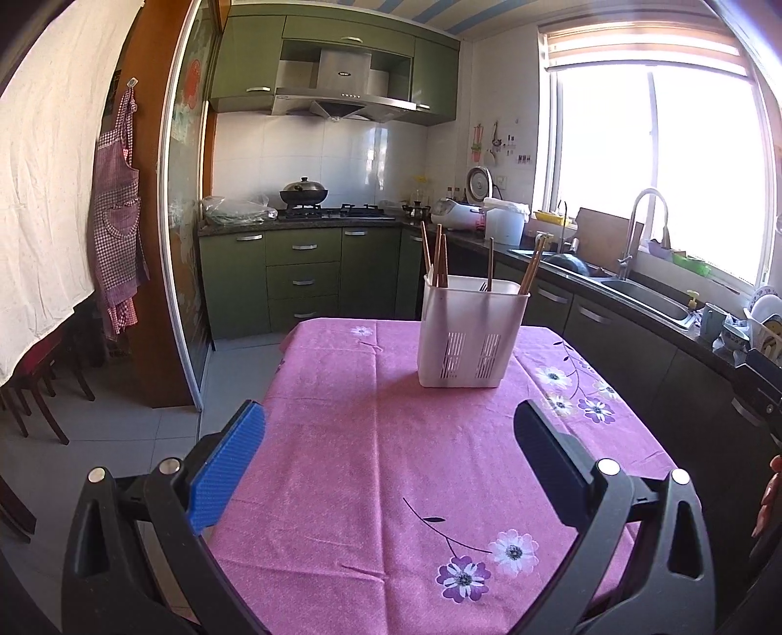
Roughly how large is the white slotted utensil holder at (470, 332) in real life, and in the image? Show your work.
Real span ≈ 16.4 cm
Edges: (468, 387), (477, 278)
Apparent span = √((477 - 468)² + (387 - 278)²) = 109 px
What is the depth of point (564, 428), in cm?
35.5
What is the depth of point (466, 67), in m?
1.65
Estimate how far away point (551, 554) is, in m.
0.19
